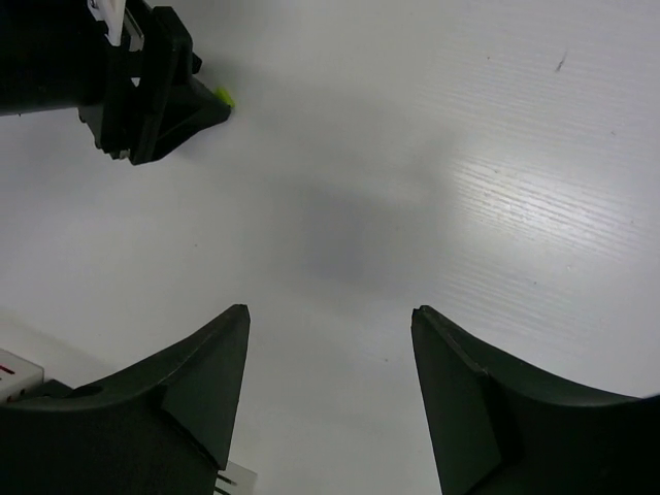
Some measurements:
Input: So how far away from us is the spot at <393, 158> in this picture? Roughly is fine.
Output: Approx. 299 mm.
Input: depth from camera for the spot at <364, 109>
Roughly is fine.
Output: Approx. 297 mm.
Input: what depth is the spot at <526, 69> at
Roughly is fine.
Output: Approx. 269 mm.
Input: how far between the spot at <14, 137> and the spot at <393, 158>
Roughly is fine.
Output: Approx. 345 mm.
